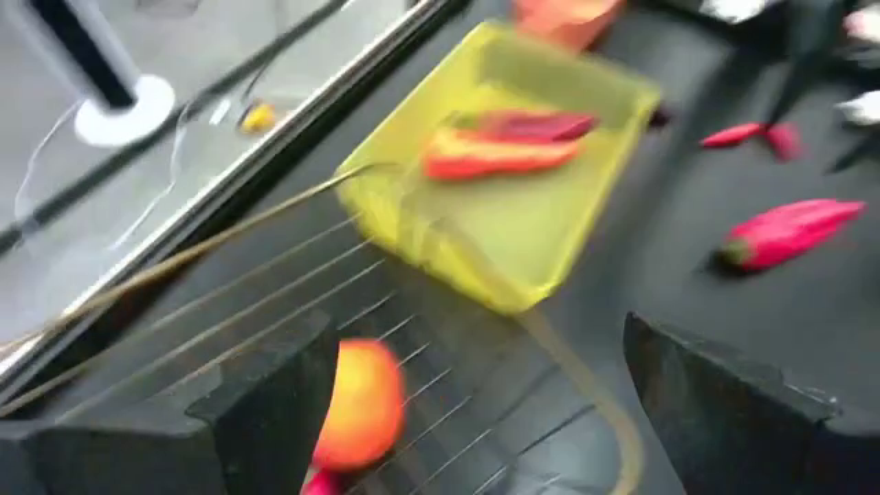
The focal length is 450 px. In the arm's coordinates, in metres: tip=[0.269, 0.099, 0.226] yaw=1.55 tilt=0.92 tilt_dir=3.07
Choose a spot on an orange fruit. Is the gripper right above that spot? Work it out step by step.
Orange fruit: pixel (365, 414)
Where the gripper would land: (440, 460)
Offset right in the picture ≈ -0.047 m
Offset up in the picture ≈ 0.016 m
Picture right, in the arm's axes = (cos(yaw), sin(yaw)) = (cos(1.55), sin(1.55)) = (0.021, 1.000)
Picture up, in the arm's axes = (-sin(yaw), cos(yaw)) = (-1.000, 0.021)
Move = offset right * picture right + offset up * picture up = -0.047 * (0.021, 1.000) + 0.016 * (-1.000, 0.021) = (-0.017, -0.047) m
Goal = tip + move = (0.269, 0.099) + (-0.017, -0.047) = (0.252, 0.052) m
Length of the move = sqrt((-0.017)^2 + (-0.047)^2) = 0.050 m
Lined up (within 0.02 m)? 0.050 >= 0.02, so no
